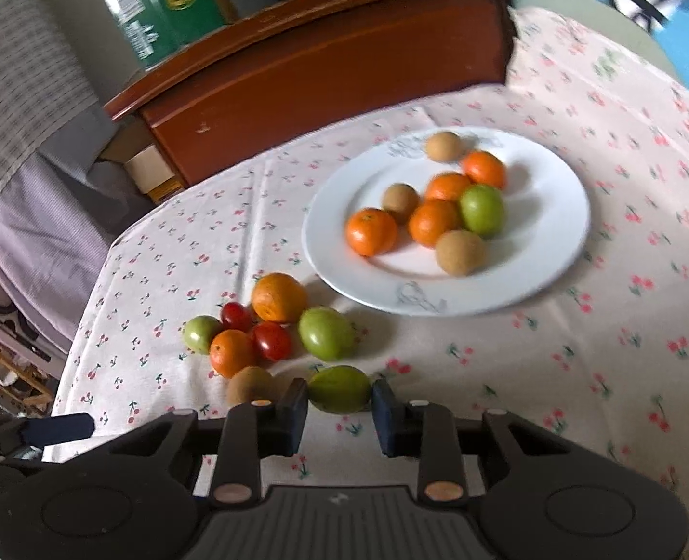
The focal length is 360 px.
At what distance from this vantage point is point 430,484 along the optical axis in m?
0.058

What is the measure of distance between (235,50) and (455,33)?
237 millimetres

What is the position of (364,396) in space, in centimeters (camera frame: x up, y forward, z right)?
(-4.7, 14.0, 0.8)

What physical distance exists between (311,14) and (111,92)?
62.7cm

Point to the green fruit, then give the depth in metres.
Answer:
(338, 389), 0.138 metres

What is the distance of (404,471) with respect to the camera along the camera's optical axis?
144 mm

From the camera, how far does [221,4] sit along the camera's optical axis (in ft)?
0.886

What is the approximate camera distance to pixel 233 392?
0.592 feet

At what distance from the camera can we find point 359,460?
0.155 meters

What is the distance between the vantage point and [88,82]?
1.735 feet

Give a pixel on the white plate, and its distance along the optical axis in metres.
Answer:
[536,288], 0.169 metres

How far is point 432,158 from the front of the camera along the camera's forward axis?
280 mm

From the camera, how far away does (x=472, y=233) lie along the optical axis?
0.194m

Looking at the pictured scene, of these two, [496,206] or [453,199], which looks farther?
[453,199]

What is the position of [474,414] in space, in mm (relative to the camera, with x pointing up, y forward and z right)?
(-62, 150, 61)

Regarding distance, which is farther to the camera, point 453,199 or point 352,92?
point 352,92

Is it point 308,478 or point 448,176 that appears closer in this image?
point 308,478

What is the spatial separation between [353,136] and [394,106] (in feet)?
0.224

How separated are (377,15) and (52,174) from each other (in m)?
0.539
